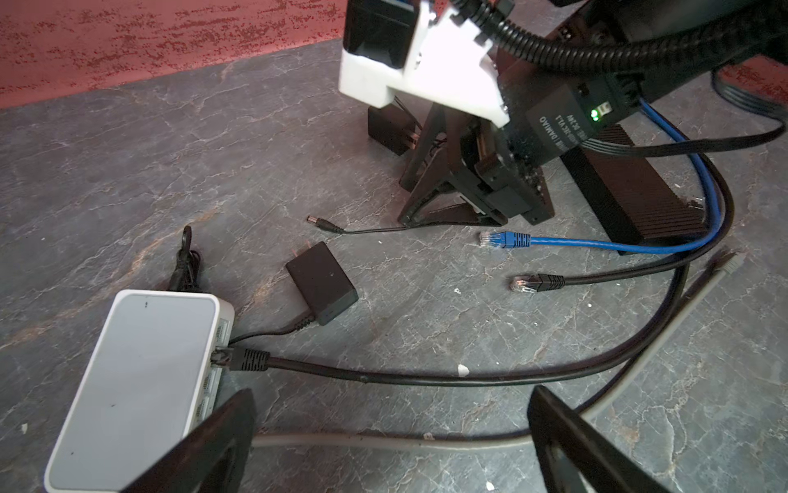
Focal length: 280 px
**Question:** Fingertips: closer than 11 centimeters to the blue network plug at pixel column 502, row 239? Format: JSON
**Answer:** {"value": false}

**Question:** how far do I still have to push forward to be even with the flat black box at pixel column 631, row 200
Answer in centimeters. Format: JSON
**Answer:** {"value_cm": 18.7}

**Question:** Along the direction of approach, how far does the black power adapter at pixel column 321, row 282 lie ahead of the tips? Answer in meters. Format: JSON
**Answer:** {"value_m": 0.115}

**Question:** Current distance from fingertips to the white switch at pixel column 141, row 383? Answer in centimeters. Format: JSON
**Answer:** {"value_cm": 17.1}

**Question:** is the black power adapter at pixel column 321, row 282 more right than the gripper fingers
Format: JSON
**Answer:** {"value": false}

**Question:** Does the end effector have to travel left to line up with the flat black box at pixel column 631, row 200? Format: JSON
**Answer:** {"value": false}

